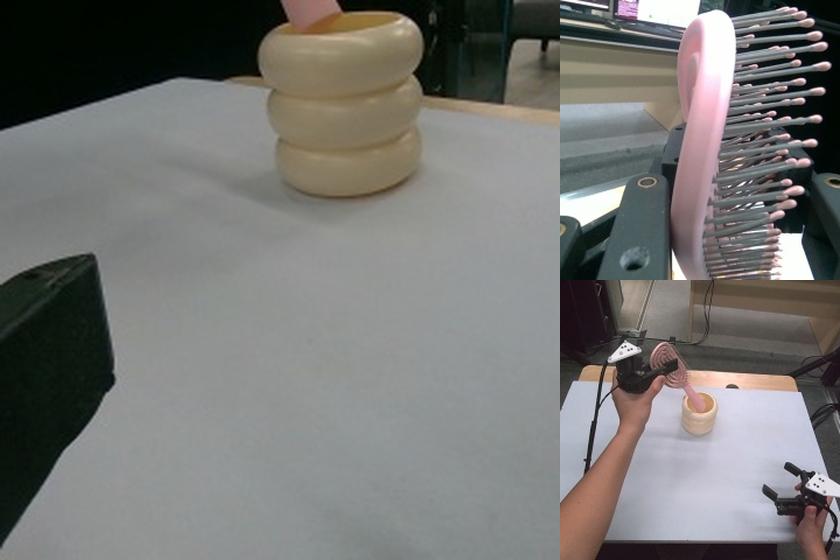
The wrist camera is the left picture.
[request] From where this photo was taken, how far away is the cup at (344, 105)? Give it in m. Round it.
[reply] 0.30 m
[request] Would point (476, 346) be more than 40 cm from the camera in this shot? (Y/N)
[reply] N
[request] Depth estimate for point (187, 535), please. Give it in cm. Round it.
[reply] 16 cm
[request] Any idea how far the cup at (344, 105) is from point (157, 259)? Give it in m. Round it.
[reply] 0.14 m
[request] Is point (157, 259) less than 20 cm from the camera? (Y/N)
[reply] N
